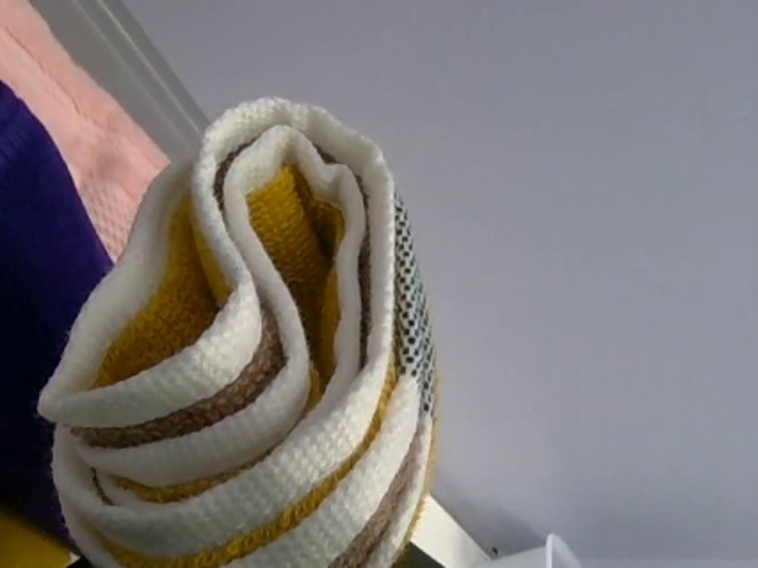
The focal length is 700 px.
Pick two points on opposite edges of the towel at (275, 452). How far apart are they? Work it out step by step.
Real size ≈ 4.9 cm
Edges: (48, 383), (423, 498)
Size in pixels = √((423 − 48)² + (498 − 383)²) = 392 px
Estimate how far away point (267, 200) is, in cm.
9.9
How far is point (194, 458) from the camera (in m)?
0.08
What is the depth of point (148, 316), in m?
0.09
